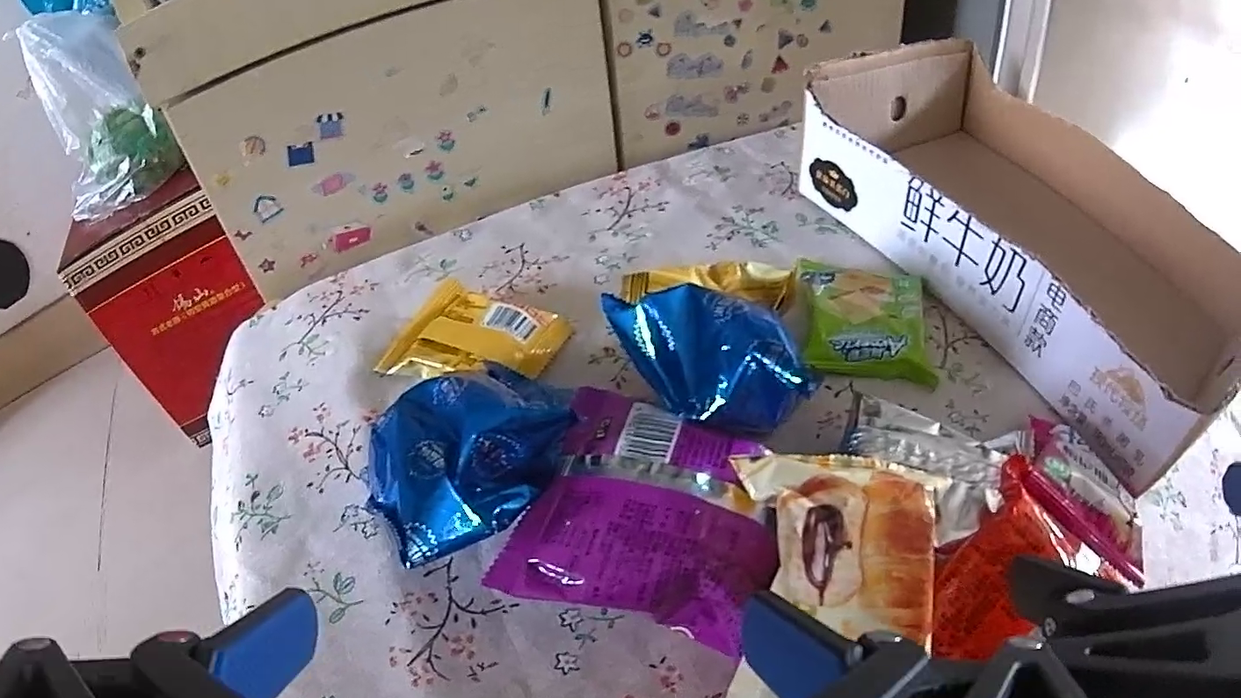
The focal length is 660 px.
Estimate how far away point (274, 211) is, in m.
0.381
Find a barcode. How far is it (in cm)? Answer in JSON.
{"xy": [649, 434], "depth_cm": 23.8}
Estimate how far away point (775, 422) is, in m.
0.227
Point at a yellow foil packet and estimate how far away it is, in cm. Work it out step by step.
Location: (475, 330)
Opposite edges: (402, 328), (571, 328)
Apparent span = 571 − 402 = 169 px
Physical span ≈ 9.1 cm
Distance = focal length × physical span / apparent span = 660 × 9.1 / 169 = 35.5 cm
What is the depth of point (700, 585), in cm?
20.4
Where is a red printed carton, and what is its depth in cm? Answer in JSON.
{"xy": [158, 307], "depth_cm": 57.6}
